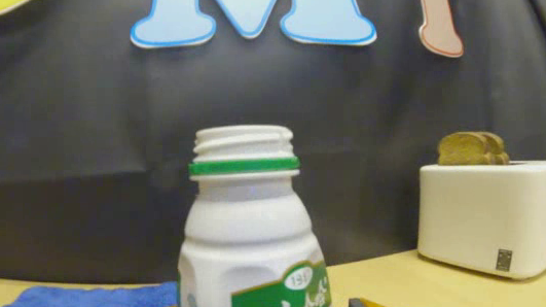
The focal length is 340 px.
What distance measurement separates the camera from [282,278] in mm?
94

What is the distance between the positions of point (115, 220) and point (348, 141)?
36.9cm

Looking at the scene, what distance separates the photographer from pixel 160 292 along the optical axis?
343 mm

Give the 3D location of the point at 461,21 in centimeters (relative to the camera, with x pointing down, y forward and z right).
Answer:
(-35.5, 62.7, 43.7)

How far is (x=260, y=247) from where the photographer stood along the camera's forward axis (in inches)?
3.81

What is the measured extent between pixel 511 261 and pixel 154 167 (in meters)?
0.505

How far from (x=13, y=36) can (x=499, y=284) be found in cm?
82.5

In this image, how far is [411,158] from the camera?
21.19 inches

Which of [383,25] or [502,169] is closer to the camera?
[502,169]

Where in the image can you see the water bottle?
(257,296)

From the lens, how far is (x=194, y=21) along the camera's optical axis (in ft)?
1.445

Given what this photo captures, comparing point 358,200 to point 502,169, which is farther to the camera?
point 358,200

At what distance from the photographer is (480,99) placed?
61.8 centimetres

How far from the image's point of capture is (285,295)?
9.3 cm

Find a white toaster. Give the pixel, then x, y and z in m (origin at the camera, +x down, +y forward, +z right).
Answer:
[492,215], at (0.092, 0.372, 0.297)

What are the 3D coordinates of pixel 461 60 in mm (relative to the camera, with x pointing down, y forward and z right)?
(-230, 604, 401)

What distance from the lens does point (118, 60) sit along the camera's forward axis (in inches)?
16.44

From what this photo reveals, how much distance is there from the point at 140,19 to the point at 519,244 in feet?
2.065

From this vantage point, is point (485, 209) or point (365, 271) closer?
point (485, 209)
